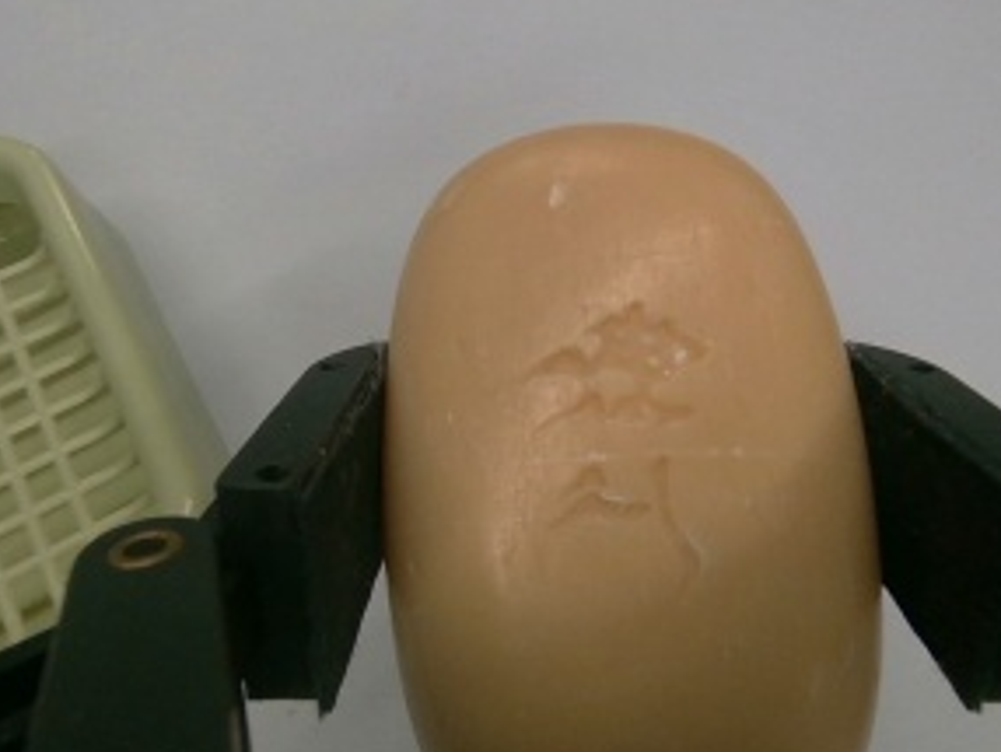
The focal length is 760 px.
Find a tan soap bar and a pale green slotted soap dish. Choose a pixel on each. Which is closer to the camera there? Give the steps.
Tan soap bar: pixel (631, 519), depth ~ 7.4 cm
Pale green slotted soap dish: pixel (1, 424), depth ~ 15.9 cm
Compare the depths: 7.4 < 15.9
Closer to the camera: tan soap bar
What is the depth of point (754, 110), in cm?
22.0
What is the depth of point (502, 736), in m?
0.072
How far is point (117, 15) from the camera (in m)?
0.233
